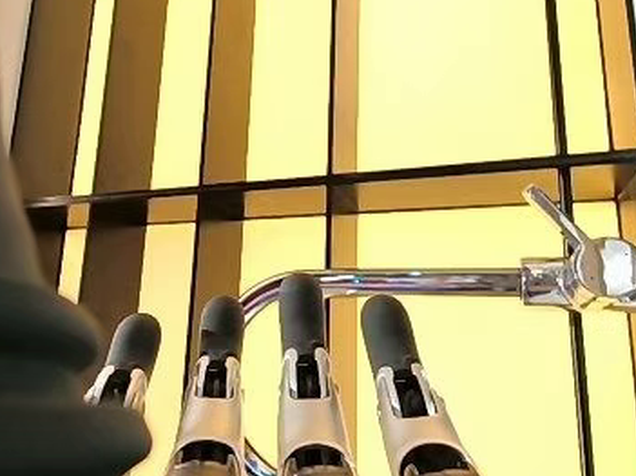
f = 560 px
Input: Depth estimate for the spot at (618, 154), please. A rough figure will do.
Output: 0.58 m
Input: How far off is the spot at (568, 151) from whoever took this picture? A rough figure will do.
Output: 0.61 m
Input: Give the depth of the spot at (443, 281) relative to the camera. A rough figure will do.
Output: 0.55 m
Input: Would you say the spot at (558, 180) sits under 1 m away from the camera?
Output: Yes
